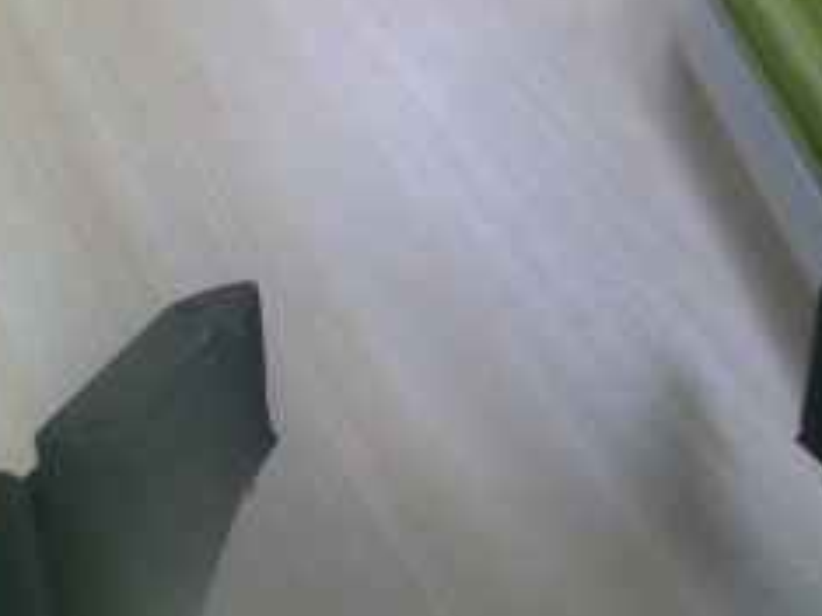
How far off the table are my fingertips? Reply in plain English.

I'd estimate 3.0 cm.

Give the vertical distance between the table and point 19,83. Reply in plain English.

Its height is 0.0 cm.

